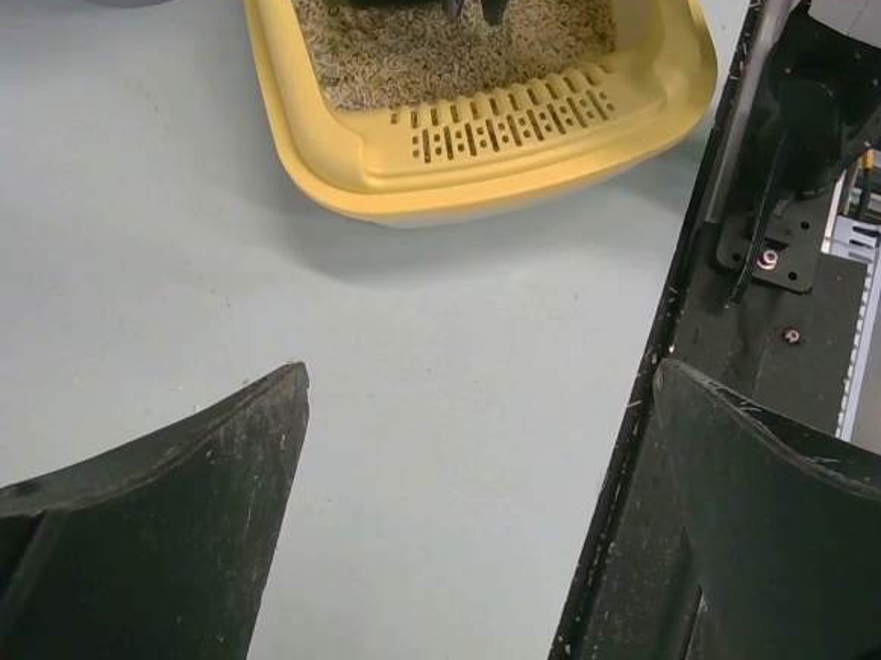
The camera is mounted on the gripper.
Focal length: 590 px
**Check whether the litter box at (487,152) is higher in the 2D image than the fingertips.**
Yes.

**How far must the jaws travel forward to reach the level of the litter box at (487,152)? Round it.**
About 20 cm.

